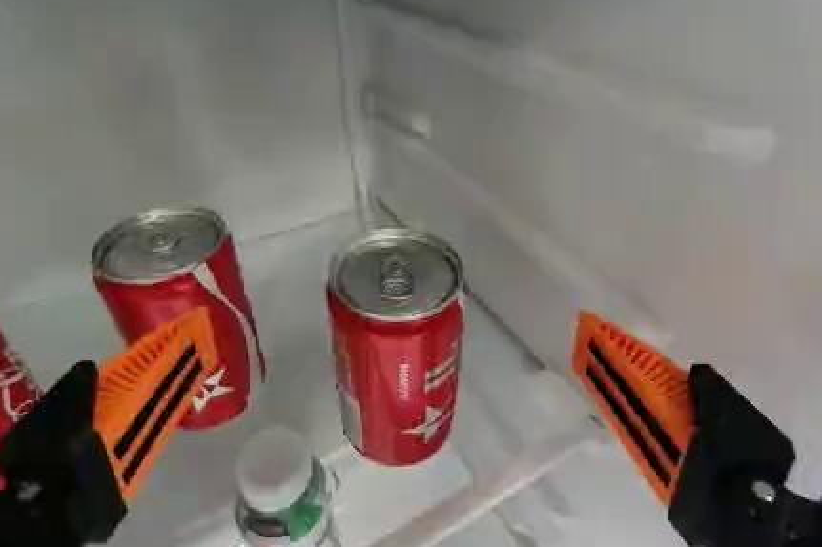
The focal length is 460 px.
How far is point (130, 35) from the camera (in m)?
0.301
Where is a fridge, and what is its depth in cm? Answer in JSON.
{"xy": [624, 20], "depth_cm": 16.0}
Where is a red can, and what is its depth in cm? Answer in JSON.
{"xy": [395, 284], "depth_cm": 17.4}
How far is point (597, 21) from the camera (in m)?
0.170
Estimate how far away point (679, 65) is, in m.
0.148
